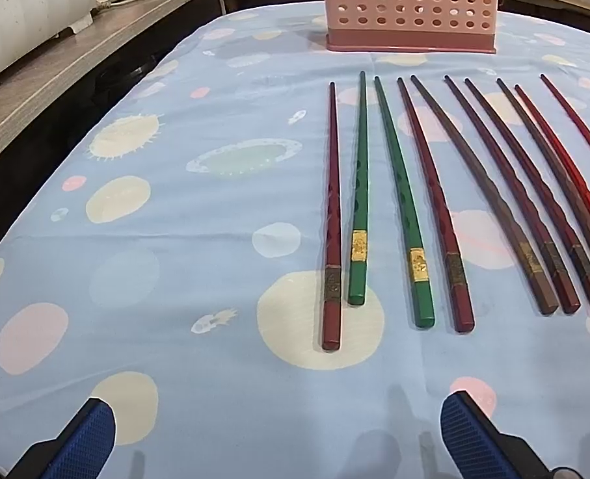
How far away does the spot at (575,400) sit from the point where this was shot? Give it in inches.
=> 4.9
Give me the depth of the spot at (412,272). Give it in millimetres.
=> 175
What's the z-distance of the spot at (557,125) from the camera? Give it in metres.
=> 0.260
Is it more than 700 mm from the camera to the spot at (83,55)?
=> no
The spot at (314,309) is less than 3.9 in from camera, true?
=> no
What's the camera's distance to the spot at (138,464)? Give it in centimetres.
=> 12.7
